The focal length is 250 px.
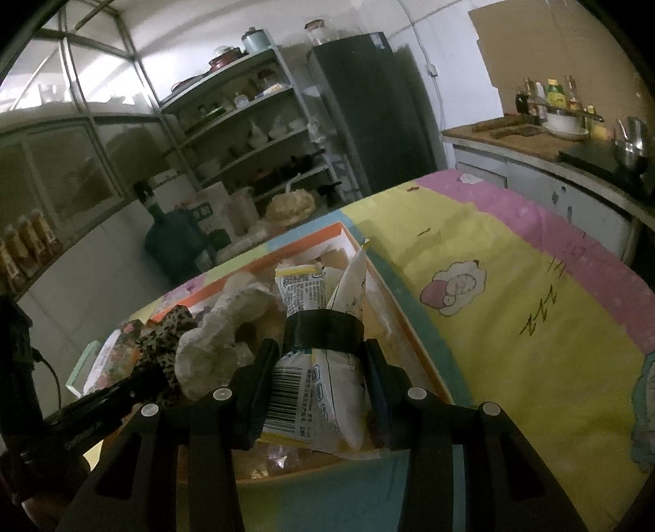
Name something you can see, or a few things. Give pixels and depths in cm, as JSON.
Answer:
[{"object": "pastel tablecloth", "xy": [532, 307], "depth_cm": 13.0}, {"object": "leopard scrunchie", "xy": [164, 344], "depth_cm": 18.1}]

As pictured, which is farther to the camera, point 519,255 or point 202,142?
point 202,142

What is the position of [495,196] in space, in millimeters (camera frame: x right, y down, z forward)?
(215, -103, 245)

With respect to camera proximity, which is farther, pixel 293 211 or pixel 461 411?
pixel 293 211

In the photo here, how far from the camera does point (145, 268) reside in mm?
875

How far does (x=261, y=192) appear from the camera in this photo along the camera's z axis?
1830mm

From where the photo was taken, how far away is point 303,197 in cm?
116.9

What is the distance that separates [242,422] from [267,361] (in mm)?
32

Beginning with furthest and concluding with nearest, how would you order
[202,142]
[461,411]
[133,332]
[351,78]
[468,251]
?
[202,142], [351,78], [133,332], [468,251], [461,411]

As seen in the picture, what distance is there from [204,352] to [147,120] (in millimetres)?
2215

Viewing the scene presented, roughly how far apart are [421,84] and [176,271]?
6.749 ft

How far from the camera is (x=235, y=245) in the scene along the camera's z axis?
3.263 feet

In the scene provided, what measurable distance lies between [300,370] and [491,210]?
0.261m

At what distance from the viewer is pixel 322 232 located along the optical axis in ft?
0.900

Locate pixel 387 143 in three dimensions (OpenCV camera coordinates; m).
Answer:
(0.475, -0.992, 1.607)

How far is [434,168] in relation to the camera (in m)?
1.800

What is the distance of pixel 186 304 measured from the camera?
29.1cm

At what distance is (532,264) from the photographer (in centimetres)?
15.4
